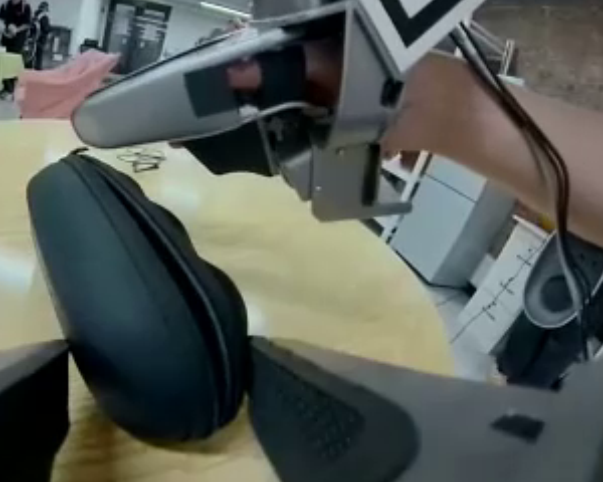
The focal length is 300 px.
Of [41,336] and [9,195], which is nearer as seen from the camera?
[41,336]

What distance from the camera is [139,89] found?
4.24 inches

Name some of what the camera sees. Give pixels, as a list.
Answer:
- glasses case [135, 284]

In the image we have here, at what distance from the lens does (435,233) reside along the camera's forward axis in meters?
2.45

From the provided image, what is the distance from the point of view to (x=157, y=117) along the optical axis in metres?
0.12

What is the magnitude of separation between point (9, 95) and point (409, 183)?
15.309 feet

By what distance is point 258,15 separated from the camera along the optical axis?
0.15 meters

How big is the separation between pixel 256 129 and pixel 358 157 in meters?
0.06

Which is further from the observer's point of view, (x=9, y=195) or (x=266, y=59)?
(x=9, y=195)

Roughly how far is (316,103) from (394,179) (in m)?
3.21

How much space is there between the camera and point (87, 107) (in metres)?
0.11

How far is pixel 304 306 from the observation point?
0.25 m

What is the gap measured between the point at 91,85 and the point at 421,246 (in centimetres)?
279.1

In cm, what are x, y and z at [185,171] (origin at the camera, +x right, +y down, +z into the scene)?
(-15.1, -9.4, 38.2)

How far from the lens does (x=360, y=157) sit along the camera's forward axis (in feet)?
0.53

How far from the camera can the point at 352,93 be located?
0.12m

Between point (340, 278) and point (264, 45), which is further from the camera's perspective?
point (340, 278)

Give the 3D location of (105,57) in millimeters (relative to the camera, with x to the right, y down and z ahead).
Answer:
(-1395, -1443, 1713)
